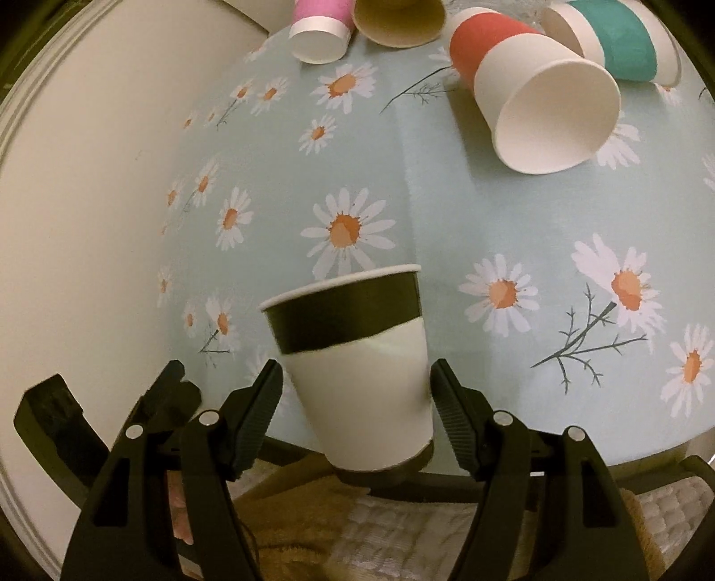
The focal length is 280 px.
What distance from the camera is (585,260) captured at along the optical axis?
101 millimetres

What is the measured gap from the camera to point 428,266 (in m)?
0.144

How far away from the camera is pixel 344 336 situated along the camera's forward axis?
88 mm

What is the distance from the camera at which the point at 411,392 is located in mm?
99

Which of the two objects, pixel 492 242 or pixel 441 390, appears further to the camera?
pixel 492 242

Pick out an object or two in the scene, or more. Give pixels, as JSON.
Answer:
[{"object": "dark band", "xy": [348, 314]}]

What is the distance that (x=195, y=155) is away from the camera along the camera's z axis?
0.303 m

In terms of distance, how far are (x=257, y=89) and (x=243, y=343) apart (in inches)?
11.40

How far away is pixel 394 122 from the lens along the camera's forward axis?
0.156m

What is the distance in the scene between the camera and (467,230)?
13.4cm

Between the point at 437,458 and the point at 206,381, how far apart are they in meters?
0.240

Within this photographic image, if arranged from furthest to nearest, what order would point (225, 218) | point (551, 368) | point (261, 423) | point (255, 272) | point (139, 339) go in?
point (139, 339), point (225, 218), point (255, 272), point (551, 368), point (261, 423)

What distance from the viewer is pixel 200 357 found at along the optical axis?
260 mm

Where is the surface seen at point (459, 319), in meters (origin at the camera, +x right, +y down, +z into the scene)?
(0.054, 0.012, 0.135)

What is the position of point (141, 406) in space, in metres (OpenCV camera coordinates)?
(-0.183, 0.094, 0.170)

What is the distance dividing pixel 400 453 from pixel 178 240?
0.348 meters

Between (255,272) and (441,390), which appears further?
(255,272)

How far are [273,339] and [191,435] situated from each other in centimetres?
14.0
